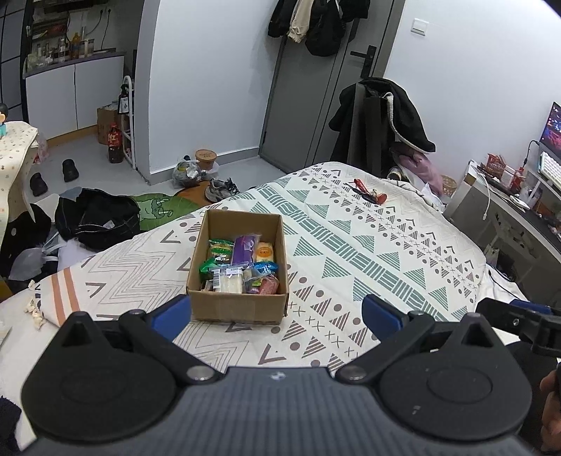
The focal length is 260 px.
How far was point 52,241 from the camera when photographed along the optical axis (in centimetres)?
79.5

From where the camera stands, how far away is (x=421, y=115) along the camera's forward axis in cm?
109.5

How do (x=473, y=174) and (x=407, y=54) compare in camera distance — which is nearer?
(x=473, y=174)

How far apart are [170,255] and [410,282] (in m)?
0.55

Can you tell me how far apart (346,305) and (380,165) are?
67.0 cm

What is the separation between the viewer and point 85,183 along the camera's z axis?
52.02 inches

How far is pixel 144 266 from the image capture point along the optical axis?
0.47m

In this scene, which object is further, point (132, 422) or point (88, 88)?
point (88, 88)

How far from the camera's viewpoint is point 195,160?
4.887 feet

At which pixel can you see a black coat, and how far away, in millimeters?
[409,111], 909 millimeters

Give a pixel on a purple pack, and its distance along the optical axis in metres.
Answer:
(244, 248), 0.492 metres

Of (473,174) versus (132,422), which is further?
(473,174)

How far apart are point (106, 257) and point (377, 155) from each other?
962 mm

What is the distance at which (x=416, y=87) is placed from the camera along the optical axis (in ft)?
3.44

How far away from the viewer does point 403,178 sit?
101.3 cm

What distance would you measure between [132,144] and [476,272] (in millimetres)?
1877

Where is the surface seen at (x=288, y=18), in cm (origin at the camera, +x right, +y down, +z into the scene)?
(6.4, -126.7, 114.9)

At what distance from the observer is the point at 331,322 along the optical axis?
0.45m

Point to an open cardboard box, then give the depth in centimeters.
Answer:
[238, 305], 38.1 centimeters

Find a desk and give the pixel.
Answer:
[508, 210]

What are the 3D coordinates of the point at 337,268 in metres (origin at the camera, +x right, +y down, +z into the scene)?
(0.133, 0.076, 0.569)
